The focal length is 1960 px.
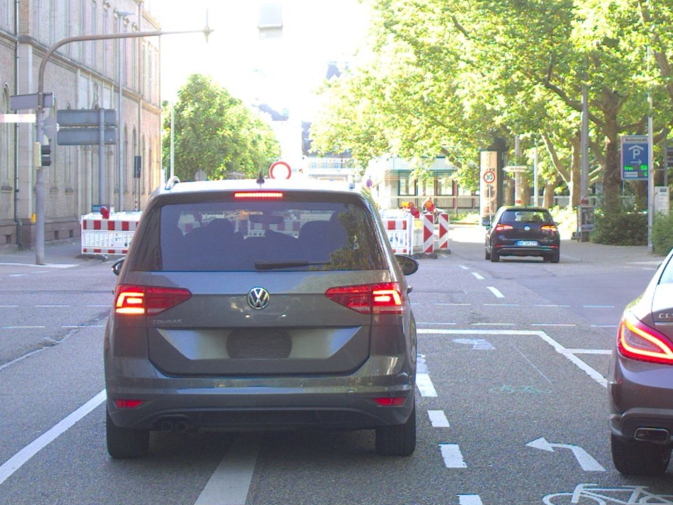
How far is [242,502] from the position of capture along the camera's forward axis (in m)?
9.82

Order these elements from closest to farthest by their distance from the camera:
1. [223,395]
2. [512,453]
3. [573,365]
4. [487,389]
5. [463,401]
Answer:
[223,395]
[512,453]
[463,401]
[487,389]
[573,365]

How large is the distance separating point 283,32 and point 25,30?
9642 millimetres

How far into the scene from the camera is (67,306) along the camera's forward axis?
27.1 m

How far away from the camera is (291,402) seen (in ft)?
34.4

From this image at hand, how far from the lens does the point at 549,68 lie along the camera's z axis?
68.3m

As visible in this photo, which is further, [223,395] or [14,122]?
[14,122]

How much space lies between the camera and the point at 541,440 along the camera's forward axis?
40.5 ft

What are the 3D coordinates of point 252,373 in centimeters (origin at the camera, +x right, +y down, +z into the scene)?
(-45, 65, 1057)

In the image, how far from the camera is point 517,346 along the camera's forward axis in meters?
20.0

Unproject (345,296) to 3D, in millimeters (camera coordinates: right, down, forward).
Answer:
(50, 239, 10574)

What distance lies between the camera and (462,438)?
485 inches

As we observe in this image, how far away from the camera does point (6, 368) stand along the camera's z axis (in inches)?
707

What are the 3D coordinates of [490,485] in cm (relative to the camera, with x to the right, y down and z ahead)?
(81, 122, 1032)

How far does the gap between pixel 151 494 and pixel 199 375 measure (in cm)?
75

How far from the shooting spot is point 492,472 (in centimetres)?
1079

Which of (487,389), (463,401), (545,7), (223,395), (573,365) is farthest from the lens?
(545,7)

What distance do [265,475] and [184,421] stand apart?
54cm

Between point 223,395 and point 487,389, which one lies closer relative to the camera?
point 223,395

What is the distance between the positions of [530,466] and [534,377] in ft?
18.8

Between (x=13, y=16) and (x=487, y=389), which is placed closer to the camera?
(x=487, y=389)

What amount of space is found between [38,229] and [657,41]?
18017mm

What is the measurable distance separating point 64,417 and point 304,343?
12.1ft
